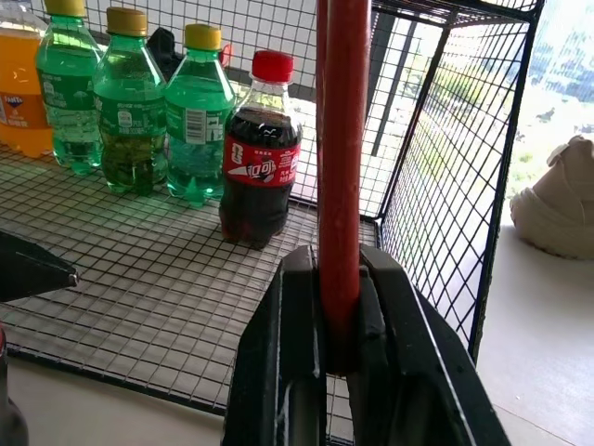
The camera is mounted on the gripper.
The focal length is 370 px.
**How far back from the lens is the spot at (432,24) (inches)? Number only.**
12.4

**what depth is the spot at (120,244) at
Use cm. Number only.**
29.3

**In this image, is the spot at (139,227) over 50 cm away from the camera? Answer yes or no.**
no

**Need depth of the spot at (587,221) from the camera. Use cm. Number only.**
40.4

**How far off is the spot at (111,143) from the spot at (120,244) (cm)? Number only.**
10.0

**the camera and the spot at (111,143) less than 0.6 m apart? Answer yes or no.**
yes

